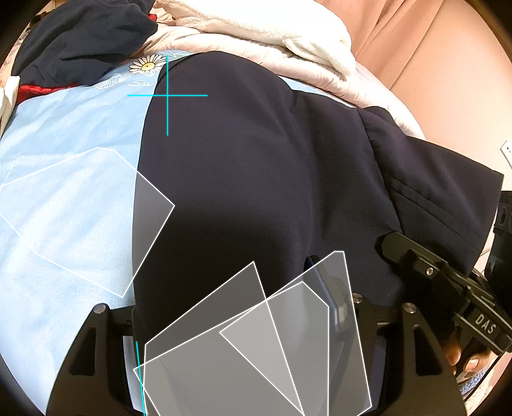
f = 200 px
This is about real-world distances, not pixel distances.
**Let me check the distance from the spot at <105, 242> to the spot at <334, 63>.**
24.0 inches

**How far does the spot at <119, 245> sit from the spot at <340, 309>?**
6.1 inches

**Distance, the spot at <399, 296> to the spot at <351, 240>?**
2.8 inches

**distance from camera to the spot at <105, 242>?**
4.9 inches

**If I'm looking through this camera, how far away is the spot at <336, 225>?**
5.3 inches

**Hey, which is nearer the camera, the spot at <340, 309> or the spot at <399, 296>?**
the spot at <340, 309>

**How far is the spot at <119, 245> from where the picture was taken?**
5.0 inches

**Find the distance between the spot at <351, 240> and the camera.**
5.2 inches

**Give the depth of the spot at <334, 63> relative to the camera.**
15.5 inches

